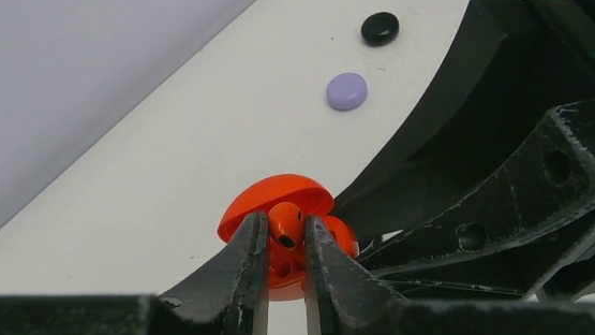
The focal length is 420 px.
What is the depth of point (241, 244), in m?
0.112
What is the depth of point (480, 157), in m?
0.149
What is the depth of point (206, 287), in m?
0.083
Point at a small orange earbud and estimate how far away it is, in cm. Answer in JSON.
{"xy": [285, 217], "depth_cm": 14.2}
